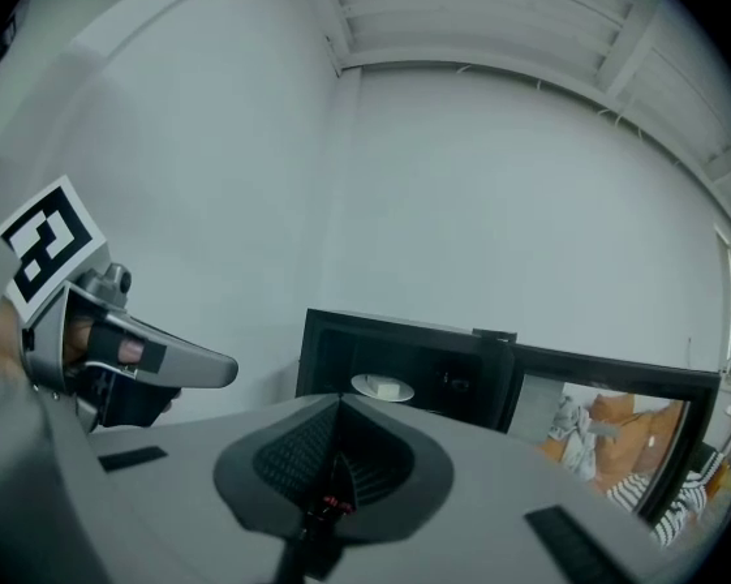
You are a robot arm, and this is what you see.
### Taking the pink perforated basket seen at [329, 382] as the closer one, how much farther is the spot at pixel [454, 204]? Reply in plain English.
I don't see any pink perforated basket in this image.

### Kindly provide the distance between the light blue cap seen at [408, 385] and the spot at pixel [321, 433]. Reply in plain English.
I can't tell, because I don't see any light blue cap.

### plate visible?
Yes.

